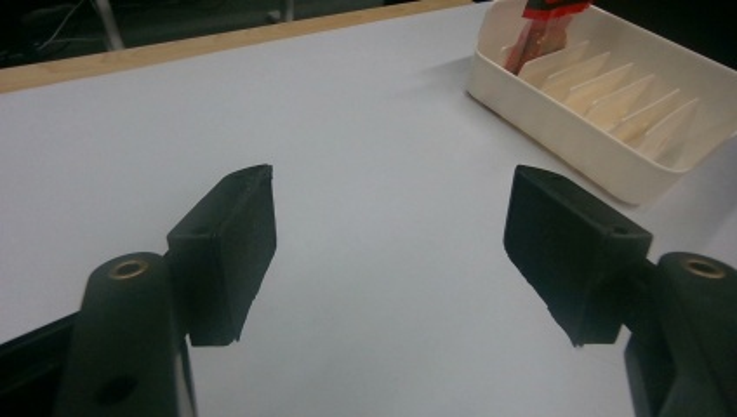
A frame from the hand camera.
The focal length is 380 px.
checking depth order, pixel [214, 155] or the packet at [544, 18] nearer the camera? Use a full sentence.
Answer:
Pixel [214, 155] and the packet at [544, 18] differ in depth, and the closer of them is pixel [214, 155].
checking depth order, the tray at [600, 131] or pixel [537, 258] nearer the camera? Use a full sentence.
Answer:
The tray at [600, 131] and pixel [537, 258] differ in depth, and the closer of them is pixel [537, 258].
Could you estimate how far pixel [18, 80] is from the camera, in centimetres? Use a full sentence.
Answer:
The estimated depth of pixel [18, 80] from the camera is 34.6 centimetres.
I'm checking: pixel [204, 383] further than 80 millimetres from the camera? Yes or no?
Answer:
yes
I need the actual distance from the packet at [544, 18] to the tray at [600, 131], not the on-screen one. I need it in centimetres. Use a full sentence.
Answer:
The straight-line distance between the packet at [544, 18] and the tray at [600, 131] is 12.0 centimetres.
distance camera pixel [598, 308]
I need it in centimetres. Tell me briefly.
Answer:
In camera coordinates, pixel [598, 308] has a depth of 7.8 centimetres.
